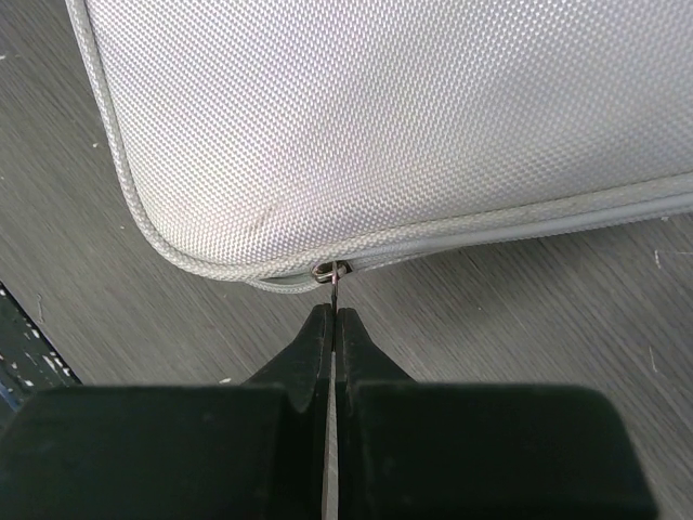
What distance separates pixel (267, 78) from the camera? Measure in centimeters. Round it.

In camera coordinates, pixel (267, 78) has a depth of 12 cm.

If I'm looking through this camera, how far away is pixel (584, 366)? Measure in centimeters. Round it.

The range from the camera to pixel (584, 366) is 20 cm.

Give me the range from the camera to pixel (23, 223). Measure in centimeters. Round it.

The distance from the camera to pixel (23, 223) is 27 cm.

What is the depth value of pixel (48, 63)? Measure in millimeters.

The estimated depth of pixel (48, 63) from the camera is 242 mm.

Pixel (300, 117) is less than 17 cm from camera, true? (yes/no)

yes

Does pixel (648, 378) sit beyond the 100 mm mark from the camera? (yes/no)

yes

